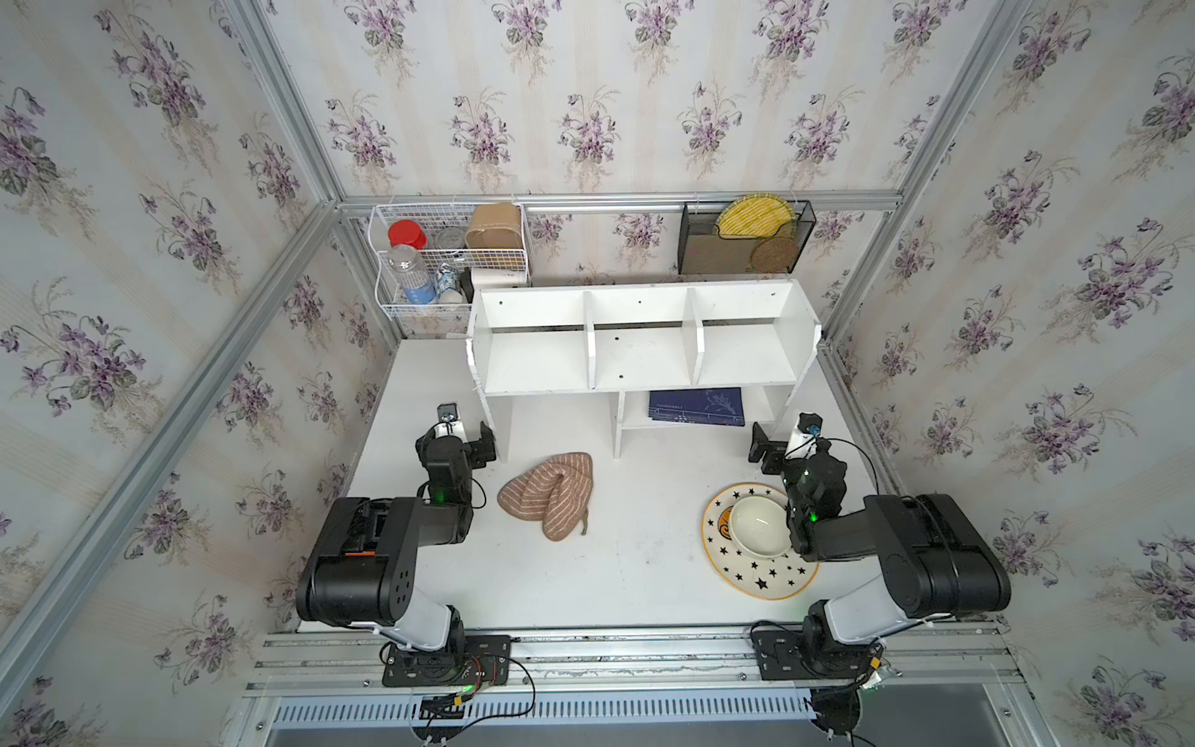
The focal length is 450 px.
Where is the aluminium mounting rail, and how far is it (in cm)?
(951, 658), 75.8 cm
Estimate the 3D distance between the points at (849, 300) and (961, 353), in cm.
33.6
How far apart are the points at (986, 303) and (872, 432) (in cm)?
38.6
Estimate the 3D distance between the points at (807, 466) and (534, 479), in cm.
49.6
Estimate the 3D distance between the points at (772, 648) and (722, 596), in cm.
10.6
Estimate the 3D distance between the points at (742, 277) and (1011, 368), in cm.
56.2
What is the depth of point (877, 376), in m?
1.10
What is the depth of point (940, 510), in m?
0.51
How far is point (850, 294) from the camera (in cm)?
115.6
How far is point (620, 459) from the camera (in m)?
0.99
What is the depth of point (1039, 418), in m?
0.73
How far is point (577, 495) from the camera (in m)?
0.90
